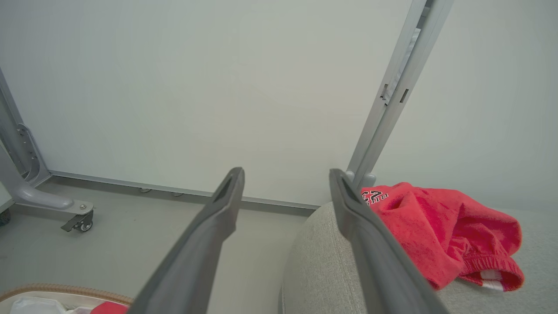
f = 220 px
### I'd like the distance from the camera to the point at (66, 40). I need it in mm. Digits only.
465

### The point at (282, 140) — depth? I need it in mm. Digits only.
600

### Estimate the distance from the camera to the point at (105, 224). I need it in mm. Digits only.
625

